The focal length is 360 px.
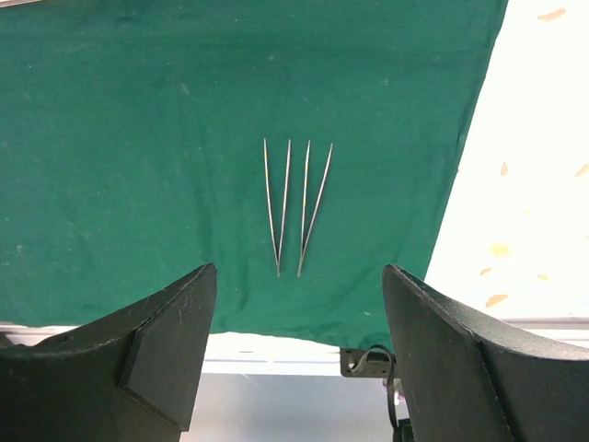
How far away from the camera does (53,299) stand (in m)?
0.383

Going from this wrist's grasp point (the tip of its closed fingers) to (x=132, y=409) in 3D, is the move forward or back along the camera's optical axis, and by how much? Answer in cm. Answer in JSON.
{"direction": "back", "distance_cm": 7.5}

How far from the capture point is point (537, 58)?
20.9cm

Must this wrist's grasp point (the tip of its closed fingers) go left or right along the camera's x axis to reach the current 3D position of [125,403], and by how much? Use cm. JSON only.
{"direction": "left", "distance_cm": 3.4}

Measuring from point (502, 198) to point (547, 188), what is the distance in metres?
0.031

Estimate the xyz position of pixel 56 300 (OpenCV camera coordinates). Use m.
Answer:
(-0.263, 0.079, 0.384)

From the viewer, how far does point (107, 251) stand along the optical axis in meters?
0.333

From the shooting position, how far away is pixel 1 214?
31.3cm

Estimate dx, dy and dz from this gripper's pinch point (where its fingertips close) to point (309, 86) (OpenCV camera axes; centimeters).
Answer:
(0.6, -10.6, 7.8)

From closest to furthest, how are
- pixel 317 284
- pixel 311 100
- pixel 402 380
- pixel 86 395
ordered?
pixel 86 395 < pixel 402 380 < pixel 311 100 < pixel 317 284

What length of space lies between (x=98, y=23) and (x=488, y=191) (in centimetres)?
28.1

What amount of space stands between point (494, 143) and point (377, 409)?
0.393 meters

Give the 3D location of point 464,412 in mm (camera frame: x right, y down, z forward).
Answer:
(33, 38, 74)

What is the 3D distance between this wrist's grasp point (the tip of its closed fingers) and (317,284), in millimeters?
196

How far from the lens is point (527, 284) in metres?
0.325

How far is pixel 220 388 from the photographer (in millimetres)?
479

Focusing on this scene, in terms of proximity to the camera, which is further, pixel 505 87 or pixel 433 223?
pixel 433 223

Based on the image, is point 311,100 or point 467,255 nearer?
point 311,100

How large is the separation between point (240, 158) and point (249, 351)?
0.822ft

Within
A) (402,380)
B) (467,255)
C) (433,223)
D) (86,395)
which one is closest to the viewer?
(86,395)

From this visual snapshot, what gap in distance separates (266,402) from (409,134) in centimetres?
41.5

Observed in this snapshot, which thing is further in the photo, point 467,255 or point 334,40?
point 467,255

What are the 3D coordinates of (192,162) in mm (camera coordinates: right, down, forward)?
(-81, -48, 267)

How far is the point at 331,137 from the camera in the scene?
0.248m

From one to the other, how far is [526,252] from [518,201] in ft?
0.188

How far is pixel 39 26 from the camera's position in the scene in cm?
21.5

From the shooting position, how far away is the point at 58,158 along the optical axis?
0.273m
